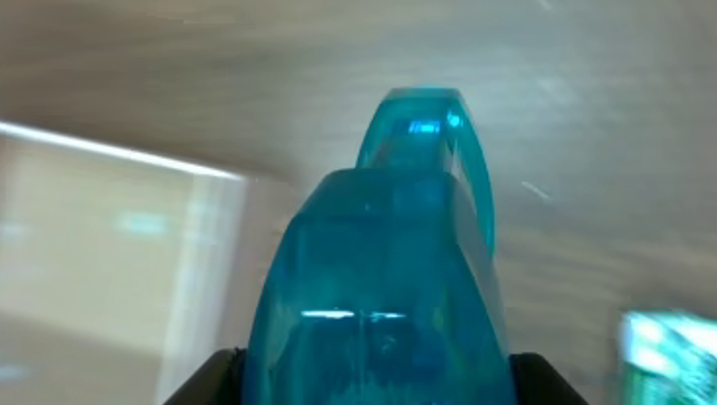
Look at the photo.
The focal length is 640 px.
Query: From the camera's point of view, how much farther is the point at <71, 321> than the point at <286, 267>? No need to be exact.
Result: Approximately 32 cm
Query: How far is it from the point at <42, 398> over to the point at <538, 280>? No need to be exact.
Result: Approximately 31 cm
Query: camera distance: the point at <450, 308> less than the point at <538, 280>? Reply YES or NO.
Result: YES
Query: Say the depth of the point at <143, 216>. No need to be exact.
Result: Approximately 40 cm
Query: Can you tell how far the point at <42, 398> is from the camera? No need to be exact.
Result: Approximately 41 cm
